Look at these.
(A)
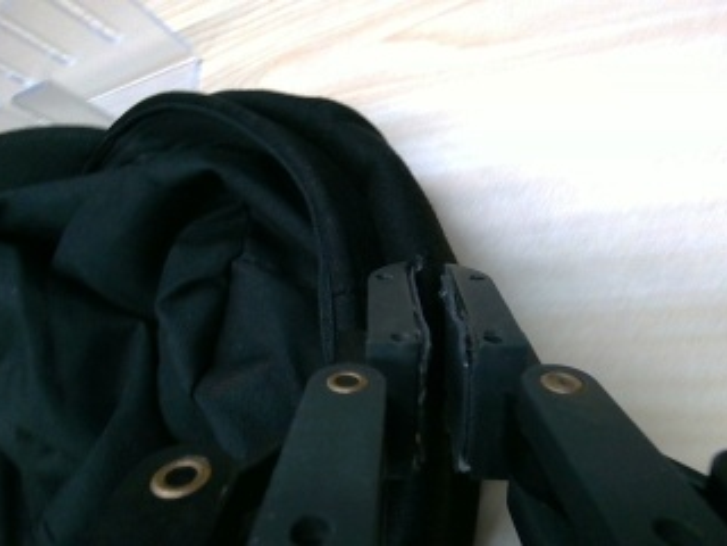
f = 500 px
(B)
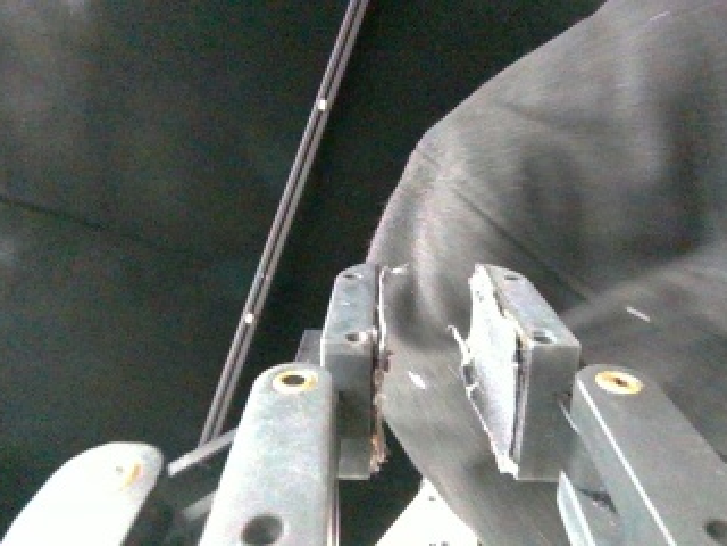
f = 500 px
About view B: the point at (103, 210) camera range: 104.4 cm.
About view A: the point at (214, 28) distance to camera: 27.2 cm.
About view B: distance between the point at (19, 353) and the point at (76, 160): 42.7 cm.
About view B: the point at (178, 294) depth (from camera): 108.4 cm.
